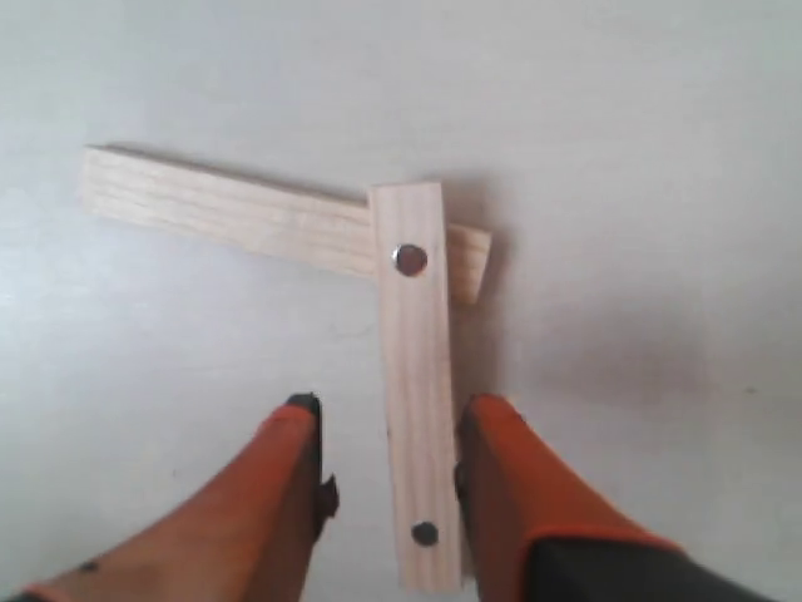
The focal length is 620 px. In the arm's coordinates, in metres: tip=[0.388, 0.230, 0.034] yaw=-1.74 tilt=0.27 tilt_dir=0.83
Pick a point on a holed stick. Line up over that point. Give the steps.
Holed stick: at (414, 378)
Going straight down, the gripper lands at: (420, 387)
Gap right in the picture ≈ -0.001 m
Gap up in the picture ≈ 0.002 m
Picture right, in the arm's axes = (cos(yaw), sin(yaw)) = (cos(-1.74), sin(-1.74)) = (-0.168, -0.986)
Picture up, in the arm's axes = (-sin(yaw), cos(yaw)) = (0.986, -0.168)
Move = gap right × picture right + gap up × picture up = -0.001 × (-0.168, -0.986) + 0.002 × (0.986, -0.168) = (0.002, 0.001) m
Target = tip + move = (0.388, 0.230) + (0.002, 0.001) = (0.390, 0.231) m
Length of the move = √(0.002² + 0.001²) = 0.002 m
Lined up before the move (within 0.02 m)? 0.002 < 0.02, so yes
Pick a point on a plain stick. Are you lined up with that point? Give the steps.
Plain stick: at (232, 211)
Going straight down, the gripper lands at: (420, 387)
Gap right in the picture ≈ -0.052 m
Gap up in the picture ≈ 0.038 m
Picture right, in the arm's axes = (cos(yaw), sin(yaw)) = (cos(-1.74), sin(-1.74)) = (-0.168, -0.986)
Picture up, in the arm's axes = (-sin(yaw), cos(yaw)) = (0.986, -0.168)
Move = gap right × picture right + gap up × picture up = -0.052 × (-0.168, -0.986) + 0.038 × (0.986, -0.168) = (0.046, 0.045) m
Target = tip + move = (0.388, 0.230) + (0.046, 0.045) = (0.434, 0.275) m
Length of the move = √(0.046² + 0.045²) = 0.064 m
Lined up (within 0.02 m)? 0.064 ≥ 0.02, so no
